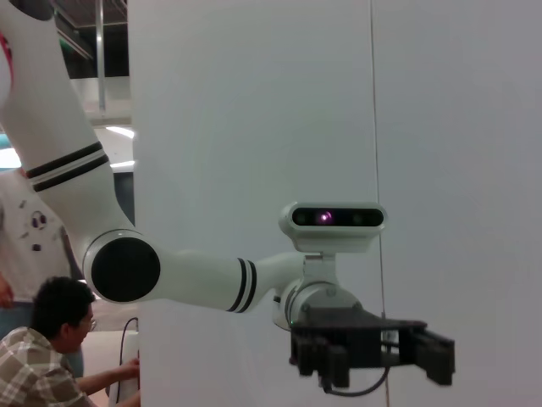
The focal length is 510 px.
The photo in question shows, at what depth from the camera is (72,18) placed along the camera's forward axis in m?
3.842

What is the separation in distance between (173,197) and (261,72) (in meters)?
0.249

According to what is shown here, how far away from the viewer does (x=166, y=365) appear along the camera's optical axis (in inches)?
33.72

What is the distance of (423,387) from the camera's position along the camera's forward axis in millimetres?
790

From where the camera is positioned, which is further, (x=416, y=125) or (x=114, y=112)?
(x=114, y=112)

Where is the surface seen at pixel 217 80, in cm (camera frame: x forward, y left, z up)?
(83.6, 9.7, 20.2)

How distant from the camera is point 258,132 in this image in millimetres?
825

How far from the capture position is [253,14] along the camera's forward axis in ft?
2.715

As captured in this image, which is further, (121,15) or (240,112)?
(121,15)

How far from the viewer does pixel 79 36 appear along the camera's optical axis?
157.63 inches

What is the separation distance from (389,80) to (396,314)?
0.360m

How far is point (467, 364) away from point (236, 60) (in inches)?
23.31

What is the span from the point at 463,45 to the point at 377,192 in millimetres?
255

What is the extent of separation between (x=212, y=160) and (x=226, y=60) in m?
0.163

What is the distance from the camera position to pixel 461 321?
30.73 inches

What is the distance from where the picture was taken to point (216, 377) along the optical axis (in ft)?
2.762

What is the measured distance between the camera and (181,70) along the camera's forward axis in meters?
0.845

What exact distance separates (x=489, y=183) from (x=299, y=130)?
11.74 inches

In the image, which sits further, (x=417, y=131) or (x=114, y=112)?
(x=114, y=112)

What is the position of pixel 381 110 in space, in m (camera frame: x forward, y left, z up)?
(0.798, -0.162, 0.147)

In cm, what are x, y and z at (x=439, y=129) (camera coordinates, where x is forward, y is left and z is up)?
(78.6, -24.8, 11.6)
